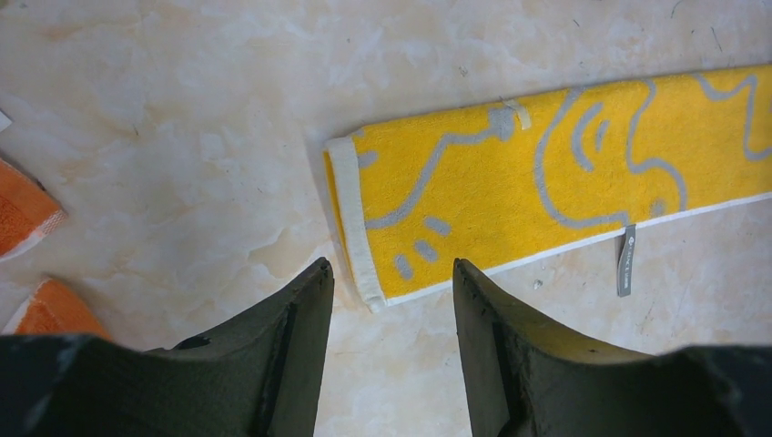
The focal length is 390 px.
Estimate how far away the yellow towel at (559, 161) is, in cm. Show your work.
Actual span ≈ 12.4 cm
Edges: (540, 94), (583, 244)
Span in the image = √((583 − 540)² + (244 − 94)²) = 156 px
Depth = focal length × actual span ÷ span in the image = 390 × 12.4 ÷ 156 = 31.0 cm
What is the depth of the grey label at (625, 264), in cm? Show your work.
Actual span ≈ 6.4 cm
Edges: (622, 296), (629, 225)
Span in the image = √((629 − 622)² + (296 − 225)²) = 71 px
Depth = focal length × actual span ÷ span in the image = 390 × 6.4 ÷ 71 = 35.2 cm
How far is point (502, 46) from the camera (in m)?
0.28
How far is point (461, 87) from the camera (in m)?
0.28
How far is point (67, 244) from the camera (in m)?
0.22
